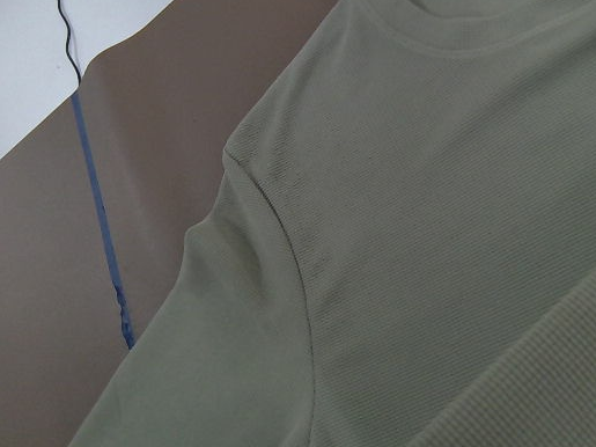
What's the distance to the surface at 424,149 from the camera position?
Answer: approximately 31.1 centimeters
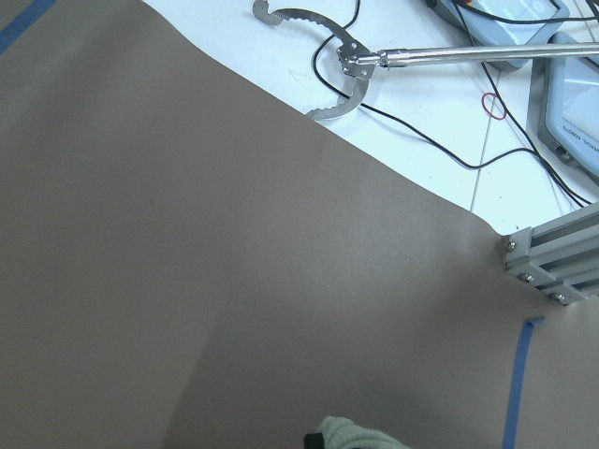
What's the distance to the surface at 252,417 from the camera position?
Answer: approximately 23.3 centimeters
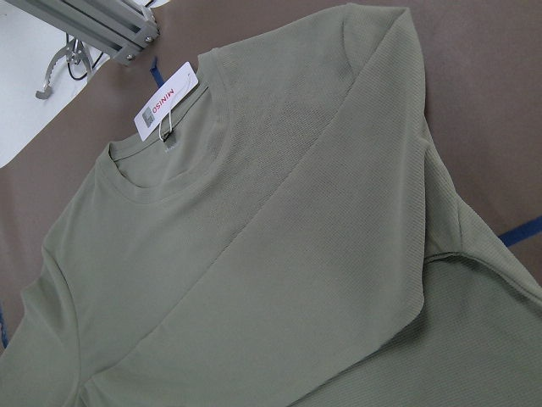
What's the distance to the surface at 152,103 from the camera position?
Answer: approximately 46.4 centimeters
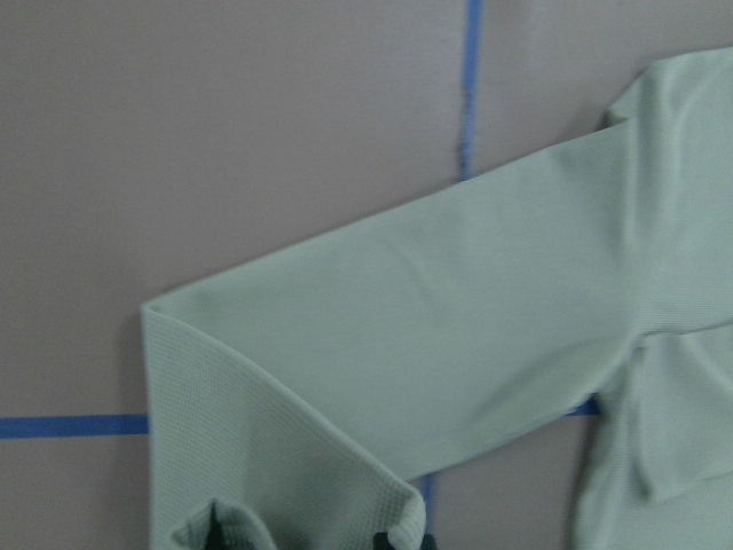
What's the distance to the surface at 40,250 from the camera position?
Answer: approximately 23.9 centimeters
